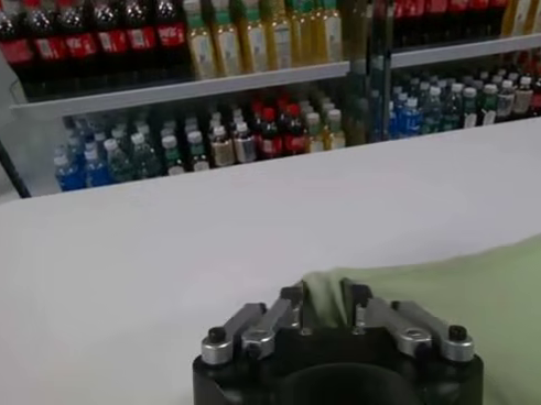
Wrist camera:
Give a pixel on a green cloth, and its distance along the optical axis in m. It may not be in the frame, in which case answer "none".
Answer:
(523,297), 0.216 m
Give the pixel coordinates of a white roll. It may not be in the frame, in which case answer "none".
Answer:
none
